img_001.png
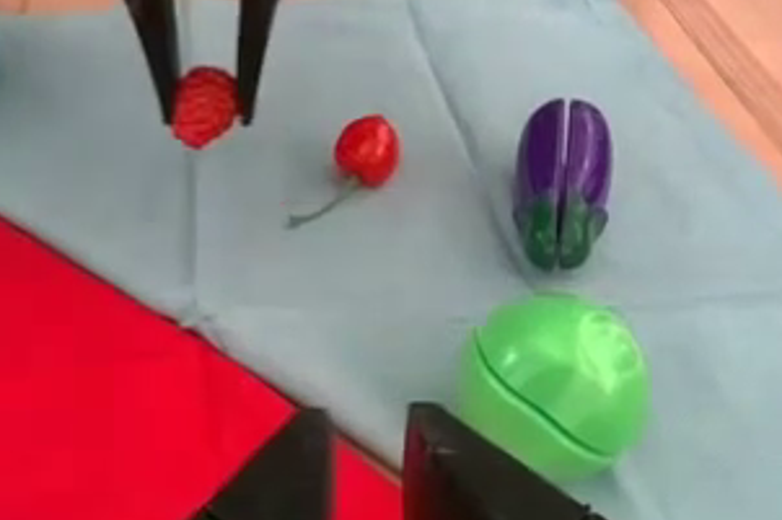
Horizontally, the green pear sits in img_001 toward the right.
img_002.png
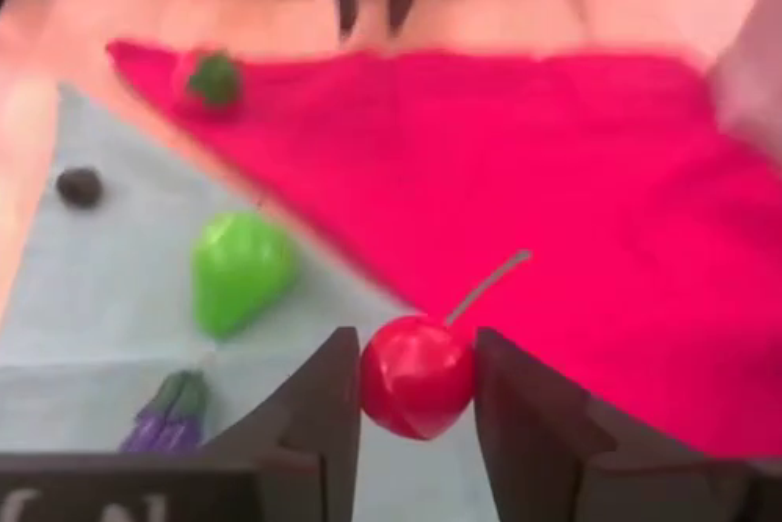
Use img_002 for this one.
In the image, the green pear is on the left.
